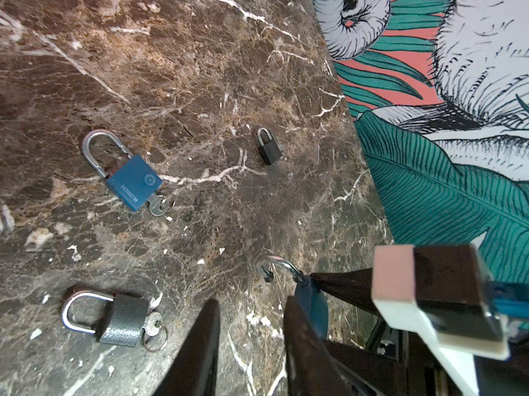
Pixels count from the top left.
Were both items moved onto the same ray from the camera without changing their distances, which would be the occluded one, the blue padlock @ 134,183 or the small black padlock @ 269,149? the small black padlock
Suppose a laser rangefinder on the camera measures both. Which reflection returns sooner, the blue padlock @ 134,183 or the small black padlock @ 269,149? the blue padlock
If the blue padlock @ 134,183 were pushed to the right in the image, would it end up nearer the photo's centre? yes
